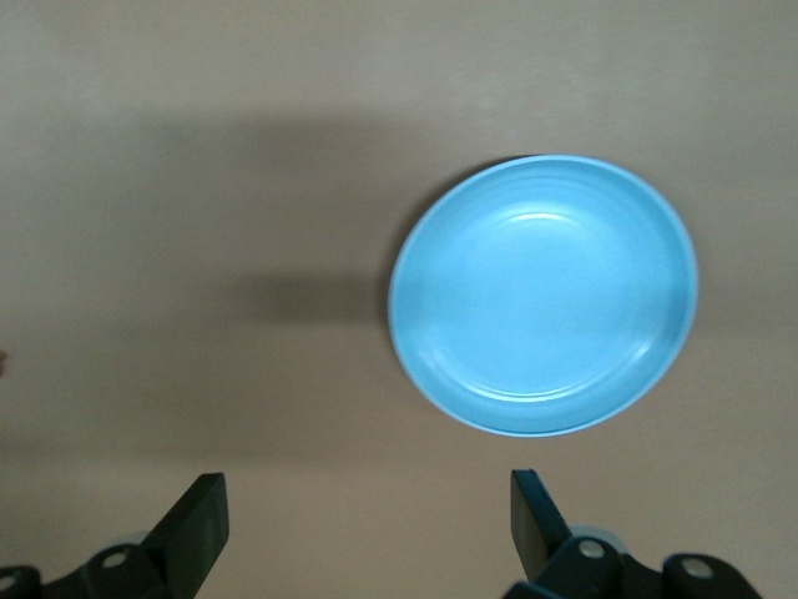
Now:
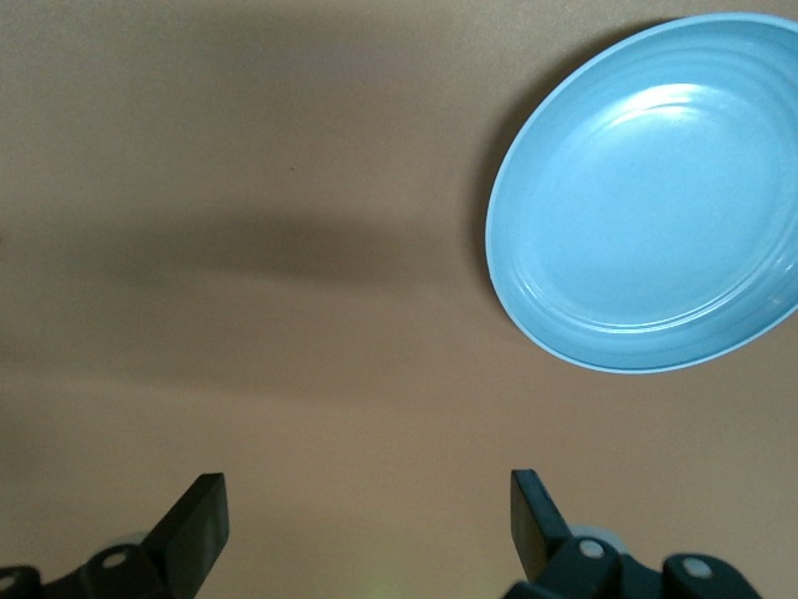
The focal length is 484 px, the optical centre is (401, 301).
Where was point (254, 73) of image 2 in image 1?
[204, 217]
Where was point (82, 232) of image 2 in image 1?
[74, 346]
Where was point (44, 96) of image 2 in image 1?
[46, 245]
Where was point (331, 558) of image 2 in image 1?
out of view
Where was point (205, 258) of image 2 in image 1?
[173, 361]
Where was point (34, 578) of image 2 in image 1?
on the gripper
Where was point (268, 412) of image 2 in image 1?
[235, 493]
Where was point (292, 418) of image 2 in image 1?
[257, 498]
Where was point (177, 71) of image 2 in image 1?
[145, 220]
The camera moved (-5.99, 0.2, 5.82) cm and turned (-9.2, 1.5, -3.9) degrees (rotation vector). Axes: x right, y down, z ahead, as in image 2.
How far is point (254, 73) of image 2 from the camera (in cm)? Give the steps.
Same point in image 1: (204, 217)
Lens distortion: small
Without the rotation = (204, 217) rotated by (9.2, -1.5, 3.9) degrees = (189, 118)
Parallax in x = 189 - 254 = -65 px
Pixels from centre = 189 - 401 = -212 px
Depth = (focal length × move right - pixels from centre × move ahead) / parallax = (484 × (-5.99) - (-212) × 5.82) / (-65) = (-2899.16 - (-1233.84)) / (-65) = -1665.32 / (-65) = 25.6 cm
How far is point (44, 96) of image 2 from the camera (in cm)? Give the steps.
Same point in image 1: (46, 245)
Lens distortion: small
Without the rotation = (46, 245) rotated by (9.2, -1.5, 3.9) degrees = (20, 136)
Parallax in y = 136 - 96 = 40 px
Pixels from centre = 136 - 301 = -165 px
Depth = (focal length × move down - pixels from centre × move ahead) / parallax = (484 × 0.2 - (-165) × 5.82) / 40 = (96.8 - (-960.3)) / 40 = 1057.1 / 40 = 26.4 cm
